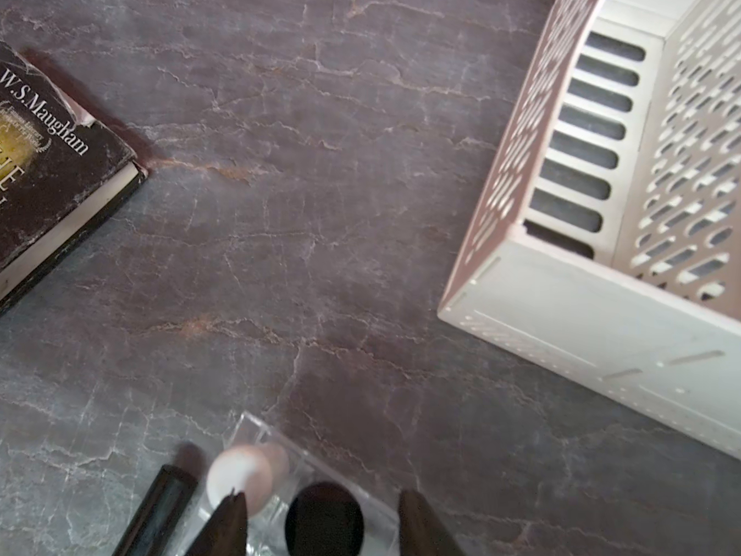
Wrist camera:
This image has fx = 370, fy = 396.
### With this view, which vertical direction should the gripper go to avoid bumping into the organizer located at column 652, row 267?
A: up
B: down
B: down

### With the organizer located at column 652, row 267 held fixed, is a leftward move what the gripper needs to line up with it?
A: No
B: Yes
A: No

### Is it true that advancing the gripper 2 inches would make its fingertips undershoot the organizer located at column 652, row 267?
A: Yes
B: No
A: Yes

